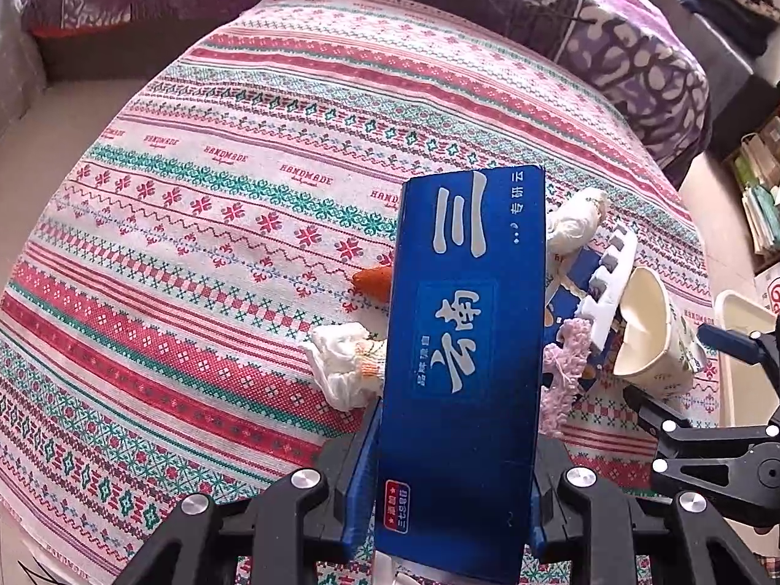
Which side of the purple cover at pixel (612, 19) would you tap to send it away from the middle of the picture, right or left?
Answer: left
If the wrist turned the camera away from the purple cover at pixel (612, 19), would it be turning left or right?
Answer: left
